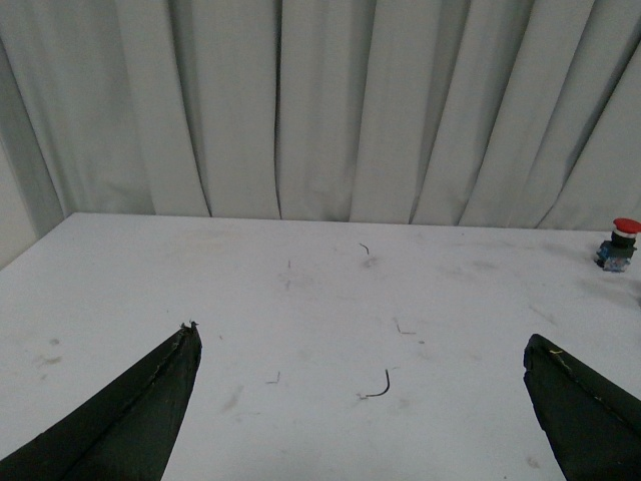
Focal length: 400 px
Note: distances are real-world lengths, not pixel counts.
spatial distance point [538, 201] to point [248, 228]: 487mm
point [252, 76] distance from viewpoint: 537mm
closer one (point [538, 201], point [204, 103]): point [204, 103]
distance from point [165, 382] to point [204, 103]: 545mm
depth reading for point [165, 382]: 81mm
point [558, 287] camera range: 563mm
